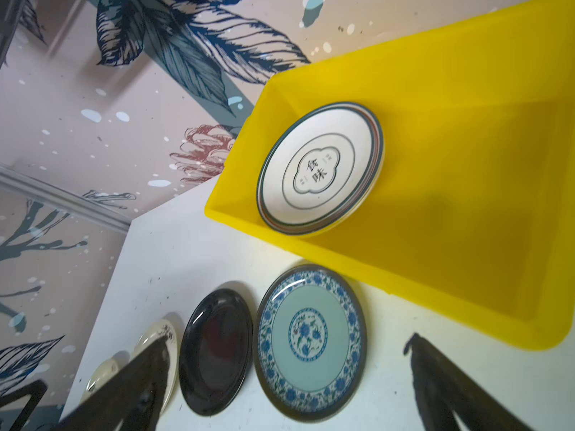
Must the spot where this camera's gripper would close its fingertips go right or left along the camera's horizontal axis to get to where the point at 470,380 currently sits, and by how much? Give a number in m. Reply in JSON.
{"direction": "right", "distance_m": 0.054}

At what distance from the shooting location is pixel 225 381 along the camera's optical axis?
1.082 feet

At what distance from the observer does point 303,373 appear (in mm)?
275

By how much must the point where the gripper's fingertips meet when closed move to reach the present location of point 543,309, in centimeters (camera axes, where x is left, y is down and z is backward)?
(-13.1, -0.4, -2.7)

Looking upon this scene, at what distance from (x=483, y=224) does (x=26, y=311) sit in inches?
36.75

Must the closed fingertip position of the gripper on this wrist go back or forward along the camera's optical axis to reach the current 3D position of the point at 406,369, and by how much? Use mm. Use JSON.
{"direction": "forward", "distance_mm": 128}

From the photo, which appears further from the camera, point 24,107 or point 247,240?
point 24,107

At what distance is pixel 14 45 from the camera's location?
15.01 inches

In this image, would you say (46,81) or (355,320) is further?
(46,81)

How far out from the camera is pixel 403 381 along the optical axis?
22.2 cm

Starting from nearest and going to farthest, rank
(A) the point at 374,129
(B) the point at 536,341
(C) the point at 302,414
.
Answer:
1. (B) the point at 536,341
2. (C) the point at 302,414
3. (A) the point at 374,129

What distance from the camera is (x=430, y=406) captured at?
82 millimetres

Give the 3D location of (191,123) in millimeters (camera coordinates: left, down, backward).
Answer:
(194, -175, -491)

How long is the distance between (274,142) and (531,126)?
0.321m

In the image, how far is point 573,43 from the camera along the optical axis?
189 millimetres

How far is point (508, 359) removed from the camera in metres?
0.189

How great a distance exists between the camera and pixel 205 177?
24.45 inches

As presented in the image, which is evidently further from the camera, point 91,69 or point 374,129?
point 91,69

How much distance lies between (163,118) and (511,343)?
0.566 m

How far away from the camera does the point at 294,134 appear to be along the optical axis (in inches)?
15.50

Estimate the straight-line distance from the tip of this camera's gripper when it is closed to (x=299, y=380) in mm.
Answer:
219

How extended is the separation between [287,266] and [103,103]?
0.453 meters

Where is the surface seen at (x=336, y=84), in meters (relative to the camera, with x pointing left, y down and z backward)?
(-0.069, -0.173, -0.337)

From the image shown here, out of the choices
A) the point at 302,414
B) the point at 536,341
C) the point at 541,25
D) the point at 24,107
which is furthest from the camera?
the point at 24,107

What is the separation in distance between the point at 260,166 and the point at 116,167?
43.3 cm

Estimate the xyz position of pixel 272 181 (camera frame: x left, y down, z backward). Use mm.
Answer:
(24, -52, -387)

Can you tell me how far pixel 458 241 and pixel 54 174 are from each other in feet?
2.874
